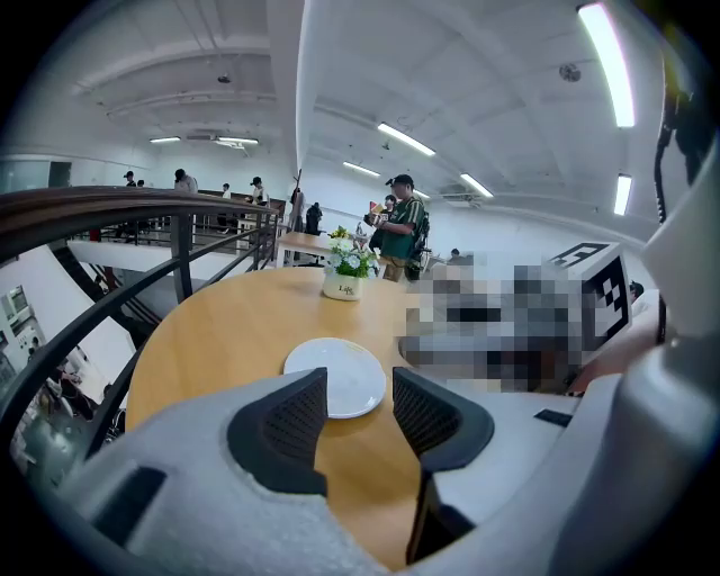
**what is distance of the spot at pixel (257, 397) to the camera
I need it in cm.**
5.7

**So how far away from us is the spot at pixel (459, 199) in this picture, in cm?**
493.4

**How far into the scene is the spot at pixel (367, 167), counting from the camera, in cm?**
506.9

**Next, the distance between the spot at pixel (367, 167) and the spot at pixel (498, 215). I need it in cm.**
457.0

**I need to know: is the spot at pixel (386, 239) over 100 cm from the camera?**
yes

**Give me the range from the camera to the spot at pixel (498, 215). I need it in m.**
4.256

